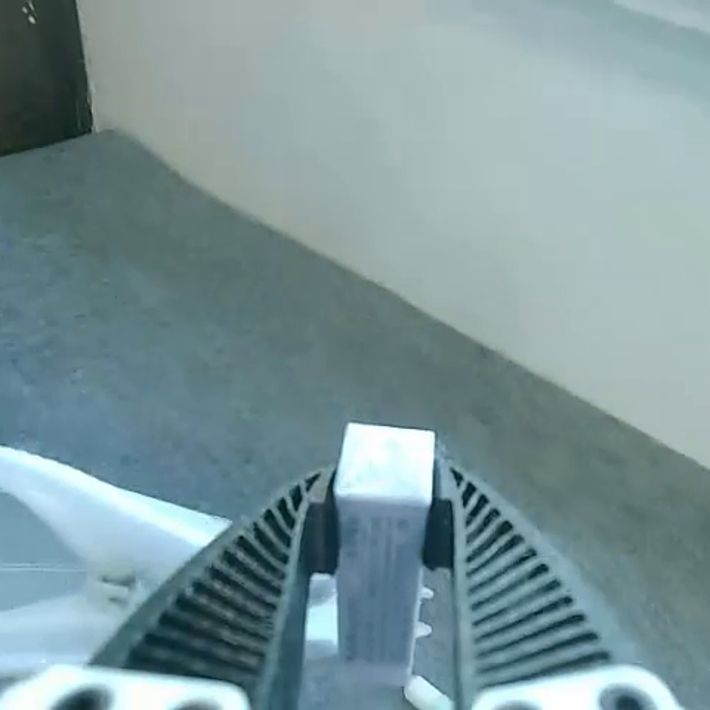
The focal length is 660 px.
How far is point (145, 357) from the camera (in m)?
0.427
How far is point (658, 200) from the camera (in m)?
0.389
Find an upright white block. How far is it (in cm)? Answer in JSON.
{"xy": [382, 518], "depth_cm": 12.3}
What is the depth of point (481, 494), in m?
0.119
